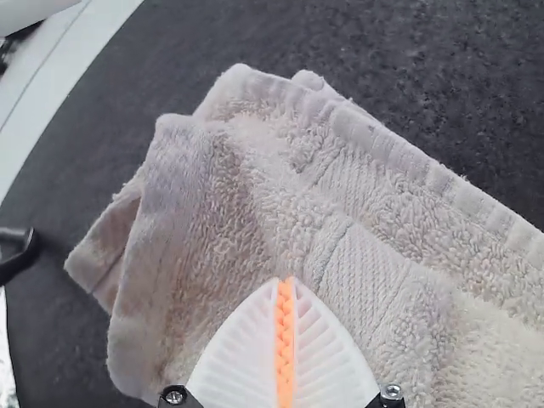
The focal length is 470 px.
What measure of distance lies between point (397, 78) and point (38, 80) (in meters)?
0.508

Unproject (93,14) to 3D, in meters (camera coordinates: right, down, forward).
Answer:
(-0.225, -0.243, 0.477)

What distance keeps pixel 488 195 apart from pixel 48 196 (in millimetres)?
317

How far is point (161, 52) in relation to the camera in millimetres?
305

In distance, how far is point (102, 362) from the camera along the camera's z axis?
0.218 m

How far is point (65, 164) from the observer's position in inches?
13.05

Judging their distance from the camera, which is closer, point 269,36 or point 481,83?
point 481,83

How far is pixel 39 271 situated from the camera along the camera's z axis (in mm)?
297

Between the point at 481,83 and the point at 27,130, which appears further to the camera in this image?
the point at 27,130

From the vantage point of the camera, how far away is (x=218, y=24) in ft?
0.906

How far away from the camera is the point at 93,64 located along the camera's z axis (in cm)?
38.4

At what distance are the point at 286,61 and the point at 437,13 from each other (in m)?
0.080

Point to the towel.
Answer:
[357,246]

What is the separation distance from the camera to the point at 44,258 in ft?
0.978

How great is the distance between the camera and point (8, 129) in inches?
20.44

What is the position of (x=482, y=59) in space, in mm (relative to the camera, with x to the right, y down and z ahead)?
(79, -60, 157)

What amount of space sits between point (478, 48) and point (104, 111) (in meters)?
0.267

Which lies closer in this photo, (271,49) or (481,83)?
(481,83)
